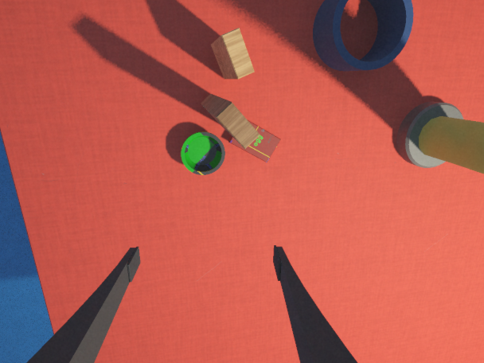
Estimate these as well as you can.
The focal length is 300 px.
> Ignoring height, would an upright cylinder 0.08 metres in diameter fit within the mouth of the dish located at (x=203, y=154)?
no
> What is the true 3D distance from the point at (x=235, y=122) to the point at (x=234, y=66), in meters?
0.07 metres
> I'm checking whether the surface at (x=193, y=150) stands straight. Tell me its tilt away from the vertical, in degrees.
90 deg
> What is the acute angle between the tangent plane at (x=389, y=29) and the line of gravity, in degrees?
0 deg
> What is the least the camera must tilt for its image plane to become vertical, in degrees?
67 deg
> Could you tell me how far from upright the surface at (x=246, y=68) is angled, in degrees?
90 deg
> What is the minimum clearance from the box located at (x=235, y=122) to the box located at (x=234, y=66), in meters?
0.02 metres
